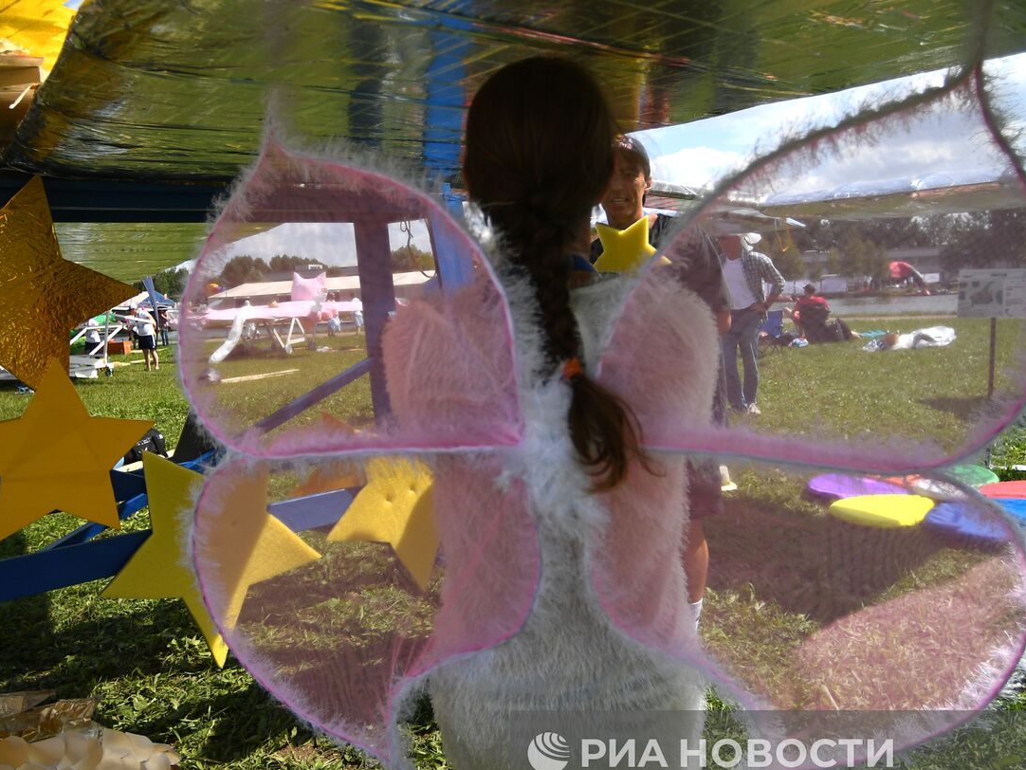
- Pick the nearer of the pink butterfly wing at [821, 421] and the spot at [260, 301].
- the pink butterfly wing at [821, 421]
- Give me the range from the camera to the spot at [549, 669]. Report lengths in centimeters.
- 103.6 cm
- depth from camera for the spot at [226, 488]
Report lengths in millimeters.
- 1075 mm
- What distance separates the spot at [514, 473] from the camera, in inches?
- 37.6 in
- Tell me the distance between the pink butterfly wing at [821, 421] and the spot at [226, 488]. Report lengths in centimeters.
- 64.7 cm
